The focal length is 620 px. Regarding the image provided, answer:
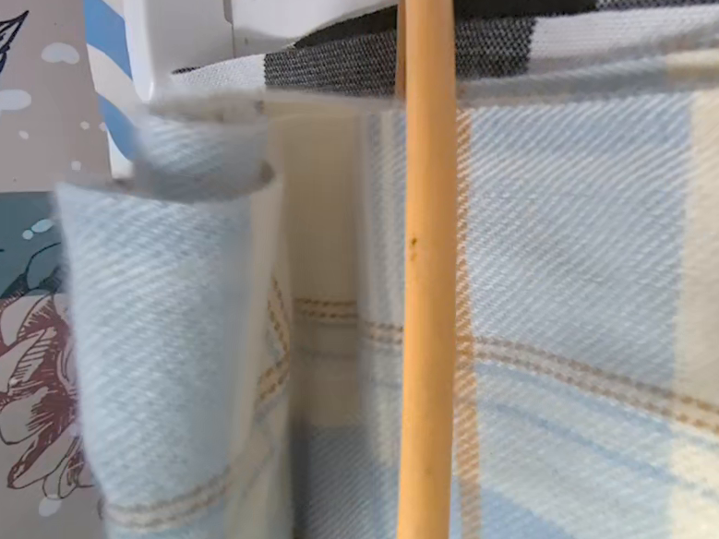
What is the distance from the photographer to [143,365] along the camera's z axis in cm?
15.5

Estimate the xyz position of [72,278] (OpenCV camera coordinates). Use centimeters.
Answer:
(-5.9, 0.2, 15.7)

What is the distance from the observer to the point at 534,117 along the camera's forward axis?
0.156 metres

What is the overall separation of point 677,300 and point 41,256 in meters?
0.636

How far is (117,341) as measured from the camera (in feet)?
0.506

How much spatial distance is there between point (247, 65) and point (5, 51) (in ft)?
1.261

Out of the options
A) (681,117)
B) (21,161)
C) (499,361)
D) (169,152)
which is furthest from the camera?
(21,161)

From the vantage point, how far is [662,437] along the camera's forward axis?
12.8 centimetres

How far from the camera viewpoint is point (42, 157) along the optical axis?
65.3cm

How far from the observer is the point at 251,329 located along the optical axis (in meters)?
0.166

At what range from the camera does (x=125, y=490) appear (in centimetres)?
16.2

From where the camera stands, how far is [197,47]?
376 mm

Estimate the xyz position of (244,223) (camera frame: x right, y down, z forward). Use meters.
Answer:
(-0.023, -0.009, 0.151)

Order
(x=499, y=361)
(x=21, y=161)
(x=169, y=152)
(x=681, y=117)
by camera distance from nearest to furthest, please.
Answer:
(x=681, y=117) → (x=169, y=152) → (x=499, y=361) → (x=21, y=161)

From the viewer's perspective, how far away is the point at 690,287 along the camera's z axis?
0.383ft

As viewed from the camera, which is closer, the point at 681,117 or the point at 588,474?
the point at 681,117

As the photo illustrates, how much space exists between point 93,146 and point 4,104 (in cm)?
6.9

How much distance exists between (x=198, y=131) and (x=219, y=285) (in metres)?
0.032

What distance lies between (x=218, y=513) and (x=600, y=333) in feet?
0.353

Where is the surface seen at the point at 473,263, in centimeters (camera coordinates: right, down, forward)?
(3.4, -0.2, 17.8)

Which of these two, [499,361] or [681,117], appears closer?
[681,117]

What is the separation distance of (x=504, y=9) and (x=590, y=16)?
3.7 cm

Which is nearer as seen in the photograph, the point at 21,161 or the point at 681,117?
the point at 681,117
